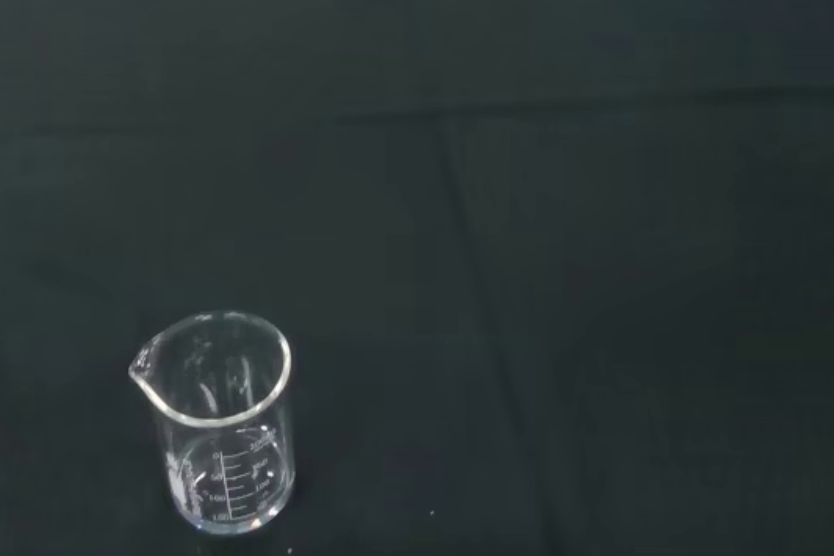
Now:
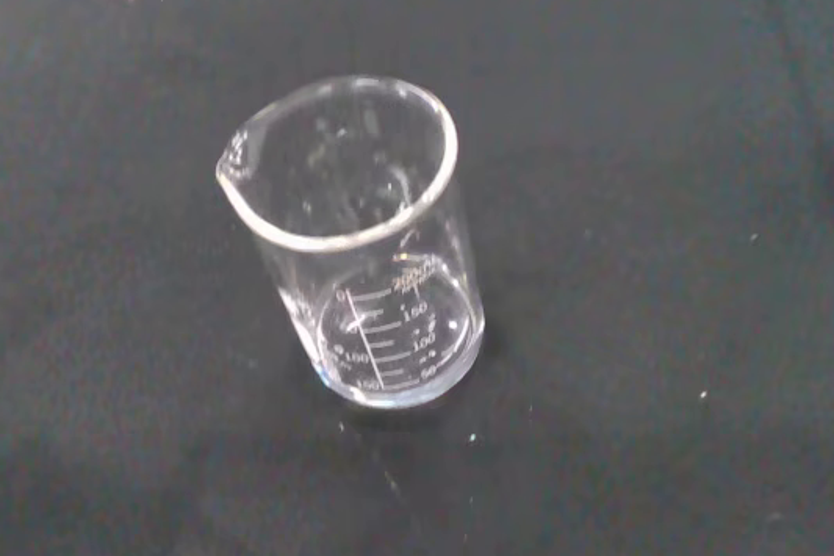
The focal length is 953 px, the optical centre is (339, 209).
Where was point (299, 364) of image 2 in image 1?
[166, 506]
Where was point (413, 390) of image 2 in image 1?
[249, 520]
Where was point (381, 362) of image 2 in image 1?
[232, 500]
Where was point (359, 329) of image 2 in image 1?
[223, 478]
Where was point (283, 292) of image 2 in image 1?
[168, 454]
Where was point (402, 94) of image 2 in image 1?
[257, 324]
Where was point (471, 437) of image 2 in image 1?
[289, 551]
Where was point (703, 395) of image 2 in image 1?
[430, 513]
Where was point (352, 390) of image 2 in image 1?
[206, 523]
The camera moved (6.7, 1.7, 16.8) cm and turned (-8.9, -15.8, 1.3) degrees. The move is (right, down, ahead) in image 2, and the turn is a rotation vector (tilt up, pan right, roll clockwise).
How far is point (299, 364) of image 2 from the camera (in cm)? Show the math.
In image 1: (166, 506)
Lens distortion: small
Without the rotation = (166, 506) rotated by (8.9, 15.8, -1.3) degrees = (438, 348)
Shift in x = 438 - 299 = 139 px
Pixels from centre = 438 - 339 = 99 px
Depth = (focal length * move right - pixels from centre * move ahead) / shift = (953 * 6.7 - 99 * 16.8) / 139 = (6385.1 - 1663.2) / 139 = 4721.9 / 139 = 34.0 cm
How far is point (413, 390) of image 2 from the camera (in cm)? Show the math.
In image 1: (249, 520)
Lens distortion: small
Without the rotation = (249, 520) rotated by (8.9, 15.8, -1.3) degrees = (518, 364)
Shift in x = 518 - 413 = 105 px
Pixels from centre = 518 - 339 = 179 px
Depth = (focal length * move right - pixels from centre * move ahead) / shift = (953 * 6.7 - 179 * 16.8) / 105 = (6385.1 - 3007.2) / 105 = 3377.9 / 105 = 32.2 cm
